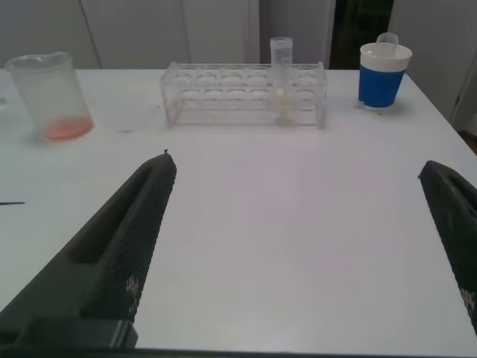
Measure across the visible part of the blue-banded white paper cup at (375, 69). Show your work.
Actual size ≈ 6.7 cm
Edge pixels: (360, 63), (400, 79)
Apparent size = √((400 - 360)² + (79 - 63)²) = 43 px
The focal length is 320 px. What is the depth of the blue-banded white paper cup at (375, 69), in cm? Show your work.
Distance = focal length · actual size / apparent size = 320 · 6.7 / 43 = 49.9 cm
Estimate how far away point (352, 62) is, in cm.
252.3
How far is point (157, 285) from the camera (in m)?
0.284
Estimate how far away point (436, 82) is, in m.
1.541
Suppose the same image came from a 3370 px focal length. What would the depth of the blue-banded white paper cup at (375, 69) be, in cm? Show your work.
Distance = focal length · actual size / apparent size = 3370 · 6.7 / 43 = 525.1 cm
